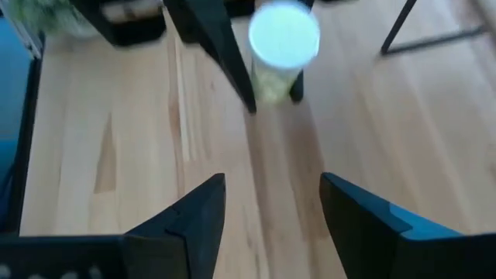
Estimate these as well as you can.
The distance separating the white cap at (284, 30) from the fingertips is 0.06 m.
